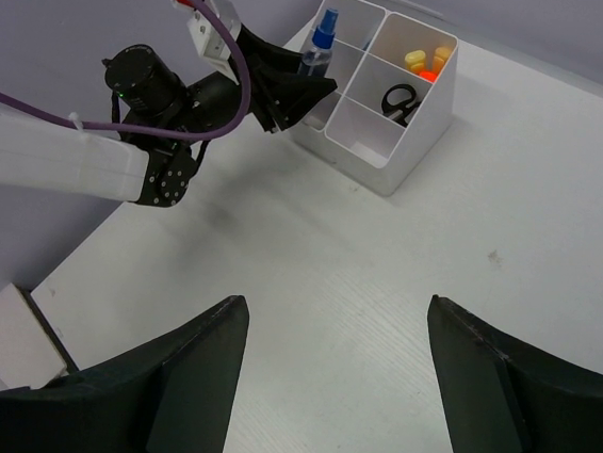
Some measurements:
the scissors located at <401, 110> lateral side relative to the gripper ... right
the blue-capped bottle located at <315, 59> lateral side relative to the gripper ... left
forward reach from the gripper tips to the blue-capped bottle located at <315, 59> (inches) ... 15.3
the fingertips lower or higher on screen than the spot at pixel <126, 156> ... lower
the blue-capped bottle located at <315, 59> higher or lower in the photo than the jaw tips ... higher
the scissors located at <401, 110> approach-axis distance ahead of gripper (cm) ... 37.1
